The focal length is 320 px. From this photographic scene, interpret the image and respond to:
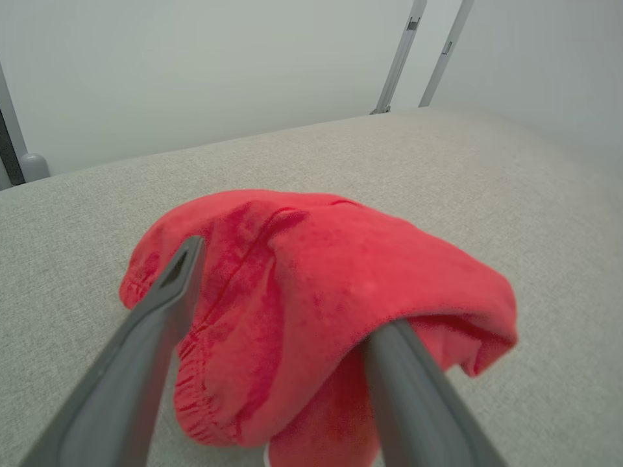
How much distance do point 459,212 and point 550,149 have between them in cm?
43.4

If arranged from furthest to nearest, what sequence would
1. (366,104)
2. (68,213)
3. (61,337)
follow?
(366,104), (68,213), (61,337)

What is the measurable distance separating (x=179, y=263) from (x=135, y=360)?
1.29 inches

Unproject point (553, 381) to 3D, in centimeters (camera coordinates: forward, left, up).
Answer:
(22.3, -15.9, -9.8)

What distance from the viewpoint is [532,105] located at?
0.823m

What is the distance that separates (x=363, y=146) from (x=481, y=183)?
0.512ft

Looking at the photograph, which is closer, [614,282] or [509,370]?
[509,370]

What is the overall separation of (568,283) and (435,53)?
2.863 ft

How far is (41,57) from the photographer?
414 millimetres

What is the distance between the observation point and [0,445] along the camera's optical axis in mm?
127

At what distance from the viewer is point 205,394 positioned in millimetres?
116

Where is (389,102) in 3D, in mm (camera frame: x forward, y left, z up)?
(1137, -268, 459)

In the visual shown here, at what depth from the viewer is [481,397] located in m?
0.201

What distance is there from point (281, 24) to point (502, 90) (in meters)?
0.589

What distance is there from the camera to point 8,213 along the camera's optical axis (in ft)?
0.796

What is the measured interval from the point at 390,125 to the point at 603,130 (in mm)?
538

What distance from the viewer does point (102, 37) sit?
45.8cm

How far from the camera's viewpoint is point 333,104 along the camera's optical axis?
0.971 m

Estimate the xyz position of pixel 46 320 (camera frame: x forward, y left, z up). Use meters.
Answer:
(0.174, 0.164, -0.054)

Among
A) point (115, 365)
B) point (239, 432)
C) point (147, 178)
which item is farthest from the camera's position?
point (147, 178)

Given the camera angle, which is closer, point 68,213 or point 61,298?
point 61,298

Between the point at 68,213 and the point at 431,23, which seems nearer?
the point at 68,213

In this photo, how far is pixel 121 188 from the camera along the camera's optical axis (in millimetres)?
288
